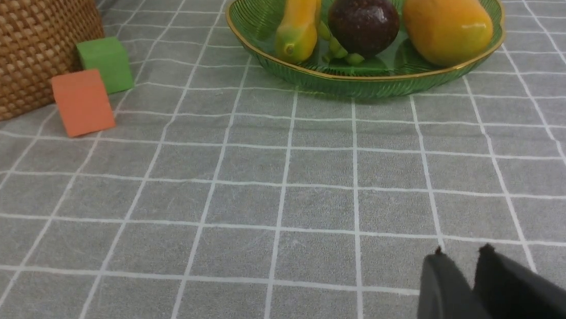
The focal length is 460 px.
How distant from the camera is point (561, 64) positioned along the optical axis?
1.400 ft

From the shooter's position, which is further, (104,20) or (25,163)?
(104,20)

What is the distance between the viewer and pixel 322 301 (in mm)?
248

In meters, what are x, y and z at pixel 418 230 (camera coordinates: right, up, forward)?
(0.083, -0.043, 0.283)

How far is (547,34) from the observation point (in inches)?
18.64

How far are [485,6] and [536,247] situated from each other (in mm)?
263

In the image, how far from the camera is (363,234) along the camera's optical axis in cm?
28.2

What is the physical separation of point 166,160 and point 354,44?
0.192 m

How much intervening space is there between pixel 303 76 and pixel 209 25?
0.187 metres

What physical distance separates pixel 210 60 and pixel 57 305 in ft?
0.889

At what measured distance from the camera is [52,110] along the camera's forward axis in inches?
15.51

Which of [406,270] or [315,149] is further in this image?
[315,149]

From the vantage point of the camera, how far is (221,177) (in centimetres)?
32.5

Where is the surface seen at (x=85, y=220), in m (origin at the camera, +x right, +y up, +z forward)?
(-0.126, -0.039, 0.298)

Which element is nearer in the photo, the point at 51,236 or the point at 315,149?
the point at 51,236

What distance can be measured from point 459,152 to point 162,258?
0.219 m

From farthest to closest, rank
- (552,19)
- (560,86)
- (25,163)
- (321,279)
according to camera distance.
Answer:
(552,19), (560,86), (25,163), (321,279)

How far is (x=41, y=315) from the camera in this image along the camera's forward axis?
9.71 inches

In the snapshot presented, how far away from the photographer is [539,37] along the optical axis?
1.536ft

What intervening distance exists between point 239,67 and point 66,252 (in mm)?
232

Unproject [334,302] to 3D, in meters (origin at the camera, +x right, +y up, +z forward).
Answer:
(0.028, -0.077, 0.247)

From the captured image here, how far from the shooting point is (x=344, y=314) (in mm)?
242

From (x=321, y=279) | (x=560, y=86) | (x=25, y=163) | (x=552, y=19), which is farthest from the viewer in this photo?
(x=552, y=19)
